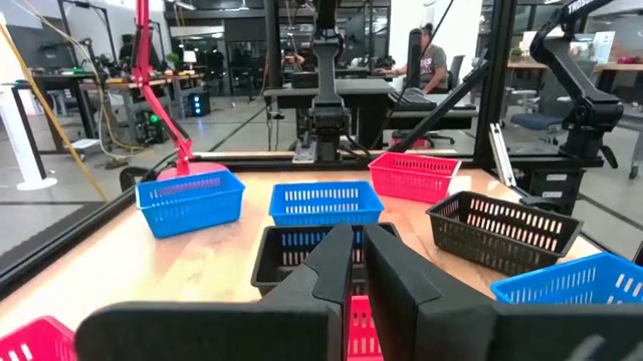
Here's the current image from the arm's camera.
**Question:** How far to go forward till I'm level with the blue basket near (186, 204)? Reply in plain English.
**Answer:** Along the tool axis, the blue basket near (186, 204) sits beyond the tool tip by 33.5 cm.

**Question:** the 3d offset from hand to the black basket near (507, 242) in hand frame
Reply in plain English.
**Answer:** For the jaws to reach the black basket near (507, 242), they need to travel 19.4 cm right, 12.9 cm down and 22.1 cm forward.

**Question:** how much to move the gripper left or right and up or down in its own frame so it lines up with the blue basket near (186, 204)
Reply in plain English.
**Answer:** Aligning the claw with the blue basket near (186, 204) in the gripper's frame takes 21.1 cm left and 13.3 cm down.

